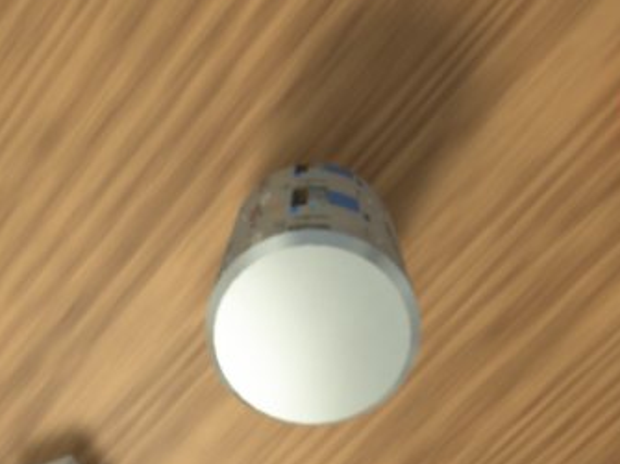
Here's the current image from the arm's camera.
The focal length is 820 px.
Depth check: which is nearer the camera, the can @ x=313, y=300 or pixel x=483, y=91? Should be the can @ x=313, y=300.
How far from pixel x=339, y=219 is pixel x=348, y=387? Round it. That's roughly 6 cm.
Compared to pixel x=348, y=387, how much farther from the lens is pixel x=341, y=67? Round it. Roughly 8 cm farther from the camera.
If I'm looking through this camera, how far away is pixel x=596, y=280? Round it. The camera is 38 cm from pixel x=596, y=280.
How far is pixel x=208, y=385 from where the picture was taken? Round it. Pixel x=208, y=385 sits about 40 cm away.
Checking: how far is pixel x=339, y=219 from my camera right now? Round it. It's 28 cm away.
